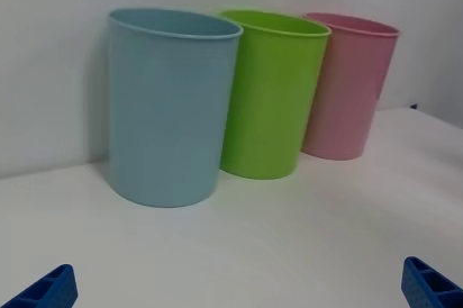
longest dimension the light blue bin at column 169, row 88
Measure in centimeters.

25.6 cm

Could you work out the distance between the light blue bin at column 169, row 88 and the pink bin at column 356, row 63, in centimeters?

31.5 cm

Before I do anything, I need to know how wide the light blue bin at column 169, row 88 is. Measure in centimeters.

13.5 cm

